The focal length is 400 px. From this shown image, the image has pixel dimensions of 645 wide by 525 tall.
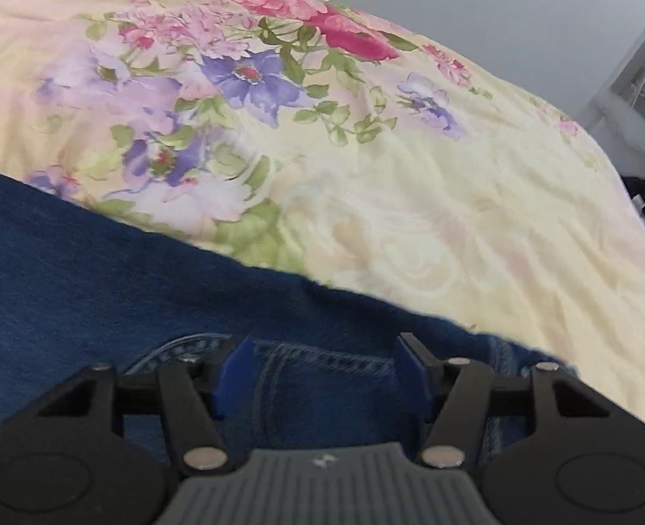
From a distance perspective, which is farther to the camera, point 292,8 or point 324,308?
point 292,8

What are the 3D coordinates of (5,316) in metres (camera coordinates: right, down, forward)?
(-0.159, 0.029, 0.156)

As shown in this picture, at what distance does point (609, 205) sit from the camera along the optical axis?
0.420 m

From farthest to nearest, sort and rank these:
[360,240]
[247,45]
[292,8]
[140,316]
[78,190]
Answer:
[292,8] > [247,45] > [360,240] > [78,190] > [140,316]

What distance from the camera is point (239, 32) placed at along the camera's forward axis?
0.363 m

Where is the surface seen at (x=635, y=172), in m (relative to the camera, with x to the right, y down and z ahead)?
(1.669, -0.456, 1.637)

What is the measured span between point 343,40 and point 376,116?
133mm

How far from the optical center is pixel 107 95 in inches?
10.25

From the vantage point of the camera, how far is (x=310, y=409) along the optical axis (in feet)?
0.590

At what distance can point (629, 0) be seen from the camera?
102.1 cm

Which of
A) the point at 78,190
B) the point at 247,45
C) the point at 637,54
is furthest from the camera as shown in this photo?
the point at 637,54

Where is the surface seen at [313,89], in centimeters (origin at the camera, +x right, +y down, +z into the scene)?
(-0.9, -15.8, 34.6)

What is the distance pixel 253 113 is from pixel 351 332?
19.4 cm

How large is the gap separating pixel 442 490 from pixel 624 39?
6.406ft

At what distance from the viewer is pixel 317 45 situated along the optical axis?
1.268 ft

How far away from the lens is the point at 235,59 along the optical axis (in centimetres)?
33.5

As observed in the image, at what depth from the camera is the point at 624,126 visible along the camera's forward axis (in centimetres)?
146.8

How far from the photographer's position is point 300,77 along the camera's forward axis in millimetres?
353

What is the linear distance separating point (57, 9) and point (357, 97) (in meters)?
0.351

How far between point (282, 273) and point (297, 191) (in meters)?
0.076

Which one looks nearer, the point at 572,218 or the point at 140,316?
the point at 140,316

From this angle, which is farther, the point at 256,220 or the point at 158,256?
the point at 256,220

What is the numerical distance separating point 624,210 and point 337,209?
1.419 feet
